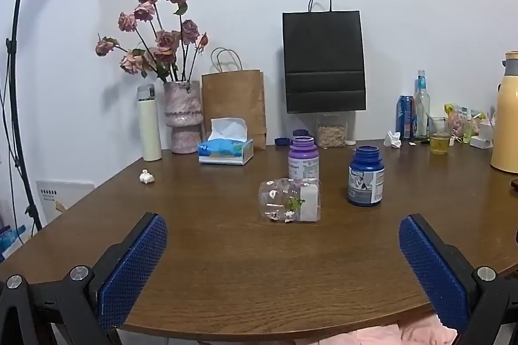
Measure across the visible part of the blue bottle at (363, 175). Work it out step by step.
Physical size: about 6.0 cm
Edges: (348, 174), (383, 177)
Size in the image = sqrt((383 - 348)^2 + (177 - 174)^2) = 35 px
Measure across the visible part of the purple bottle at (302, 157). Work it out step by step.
Physical size: about 6.0 cm
Edges: (288, 157), (319, 157)
Size in the image = 319 - 288 = 31 px
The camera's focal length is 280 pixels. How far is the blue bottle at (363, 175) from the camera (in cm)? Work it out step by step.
Depth = focal length * physical size / size in the image = 280 * 6.0 / 35 = 48.0 cm
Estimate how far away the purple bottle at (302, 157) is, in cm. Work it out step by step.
Depth = focal length * physical size / size in the image = 280 * 6.0 / 31 = 54.2 cm
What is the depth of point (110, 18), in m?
0.84
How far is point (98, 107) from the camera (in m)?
0.90
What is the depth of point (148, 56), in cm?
76.2
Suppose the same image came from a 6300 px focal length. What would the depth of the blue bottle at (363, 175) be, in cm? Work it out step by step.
Depth = focal length * physical size / size in the image = 6300 * 6.0 / 35 = 1080.0 cm
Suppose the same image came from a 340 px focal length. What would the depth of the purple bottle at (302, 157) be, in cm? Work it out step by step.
Depth = focal length * physical size / size in the image = 340 * 6.0 / 31 = 65.8 cm
